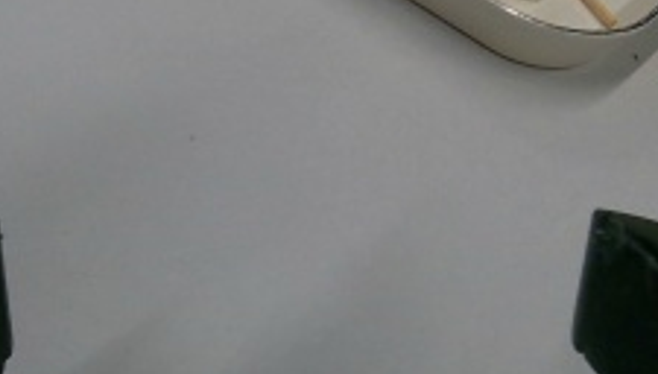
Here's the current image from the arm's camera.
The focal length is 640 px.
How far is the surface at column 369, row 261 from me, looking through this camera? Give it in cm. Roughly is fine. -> About 14 cm.
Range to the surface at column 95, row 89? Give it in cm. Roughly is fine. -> About 16 cm.
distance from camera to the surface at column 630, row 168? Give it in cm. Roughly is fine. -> About 18 cm.
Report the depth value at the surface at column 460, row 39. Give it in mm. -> About 201 mm.
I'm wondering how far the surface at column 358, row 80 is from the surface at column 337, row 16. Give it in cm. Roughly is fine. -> About 3 cm.
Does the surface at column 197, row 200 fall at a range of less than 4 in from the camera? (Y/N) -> N.
